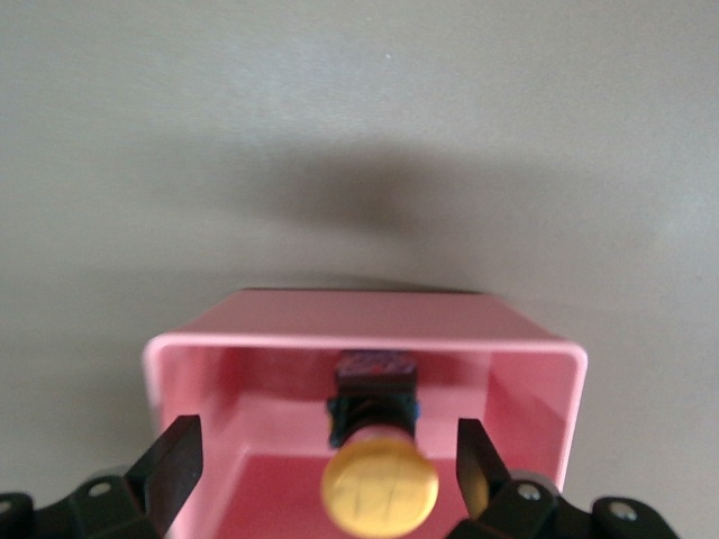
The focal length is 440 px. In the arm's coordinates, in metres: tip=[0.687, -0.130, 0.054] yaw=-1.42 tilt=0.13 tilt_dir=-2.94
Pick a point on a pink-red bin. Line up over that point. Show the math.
Pink-red bin: at (371, 337)
Where the gripper would land: (333, 429)
Error right in the image: about 0.014 m
Error up in the image: about 0.039 m
Image right, in the arm's axes = (cos(yaw), sin(yaw)) = (cos(-1.42), sin(-1.42)) = (0.150, -0.989)
Image up, in the arm's axes = (-sin(yaw), cos(yaw)) = (0.989, 0.150)
Move = error right * image right + error up * image up = 0.014 * (0.150, -0.989) + 0.039 * (0.989, 0.150) = (0.041, -0.008) m
New position = tip + move = (0.687, -0.130) + (0.041, -0.008) = (0.728, -0.138) m
Distance to move = sqrt(0.041^2 + (-0.008)^2) = 0.042 m
Lined up before the move (within 0.02 m)? 0.042 >= 0.02, so no
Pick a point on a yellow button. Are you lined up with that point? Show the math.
Yellow button: at (379, 485)
Where the gripper would land: (333, 429)
Error right in the image: about 0.015 m
Error up in the image: about -0.006 m
Image right, in the arm's axes = (cos(yaw), sin(yaw)) = (cos(-1.42), sin(-1.42)) = (0.150, -0.989)
Image up, in the arm's axes = (-sin(yaw), cos(yaw)) = (0.989, 0.150)
Move = error right * image right + error up * image up = 0.015 * (0.150, -0.989) + (-0.006) * (0.989, 0.150) = (-0.004, -0.016) m
New position = tip + move = (0.687, -0.130) + (-0.004, -0.016) = (0.683, -0.146) m
Distance to move = sqrt((-0.004)^2 + (-0.016)^2) = 0.016 m
Lined up (within 0.02 m)? 0.016 < 0.02, so yes
